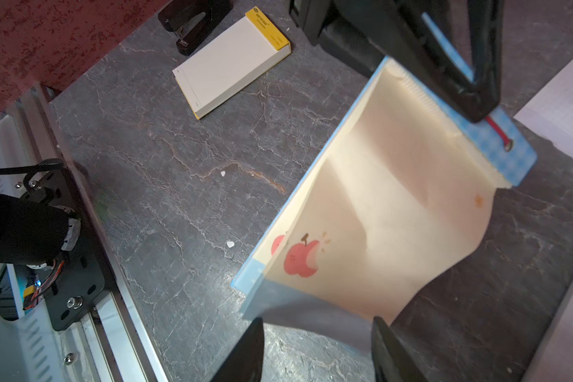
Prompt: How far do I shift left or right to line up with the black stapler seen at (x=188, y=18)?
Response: Left 17.9 centimeters.

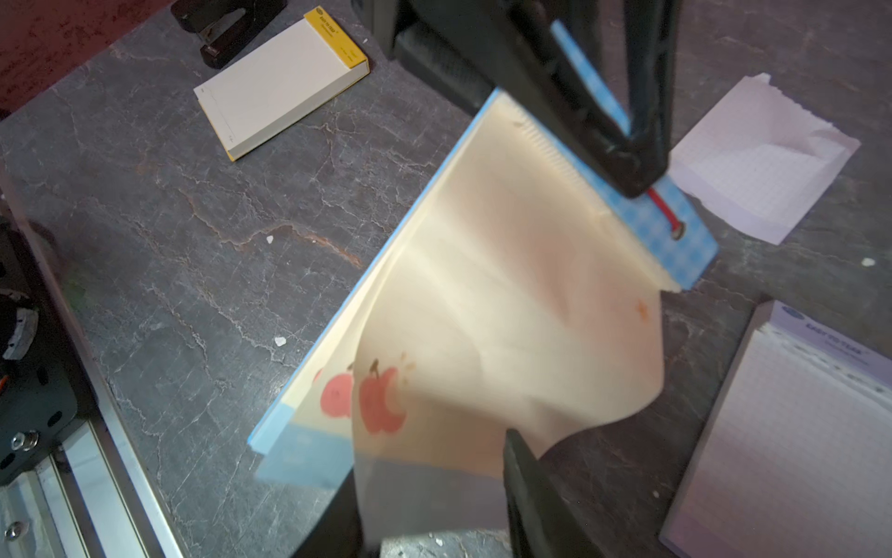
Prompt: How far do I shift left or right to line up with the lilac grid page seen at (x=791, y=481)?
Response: Right 18.9 centimeters.

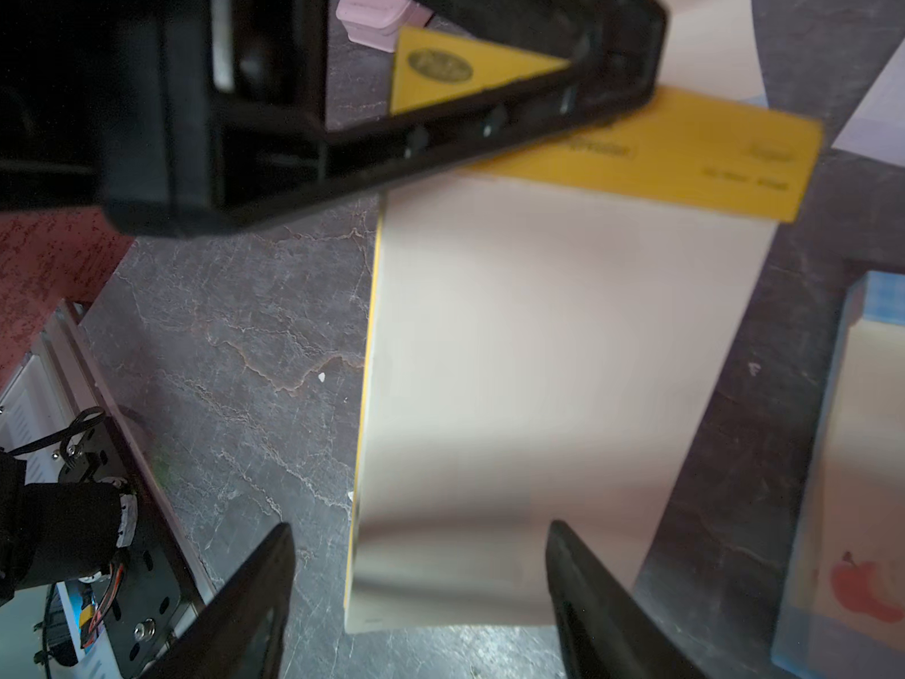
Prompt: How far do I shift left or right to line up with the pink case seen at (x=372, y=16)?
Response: Left 3.8 centimeters.

